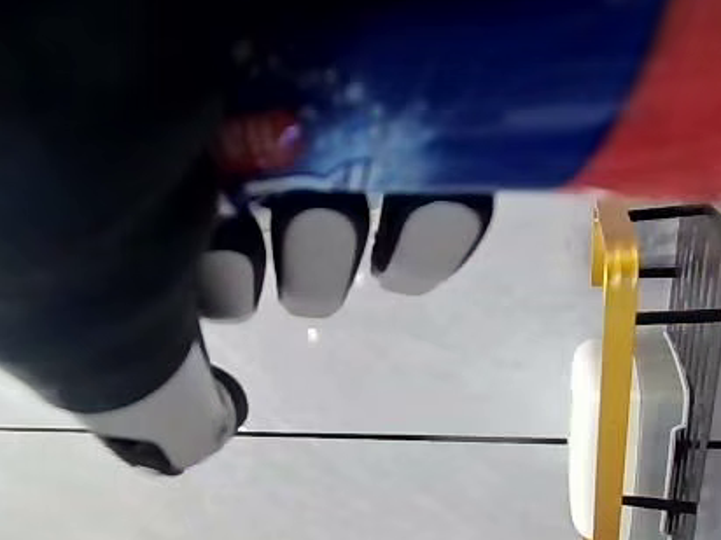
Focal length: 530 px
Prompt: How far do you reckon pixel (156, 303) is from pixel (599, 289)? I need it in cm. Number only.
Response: 35.4

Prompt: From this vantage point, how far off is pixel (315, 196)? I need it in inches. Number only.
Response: 4.2

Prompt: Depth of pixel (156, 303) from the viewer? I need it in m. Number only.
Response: 0.067

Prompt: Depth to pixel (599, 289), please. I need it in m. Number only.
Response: 0.371

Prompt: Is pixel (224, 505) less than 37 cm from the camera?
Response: no

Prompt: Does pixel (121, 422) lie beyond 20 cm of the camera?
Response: no

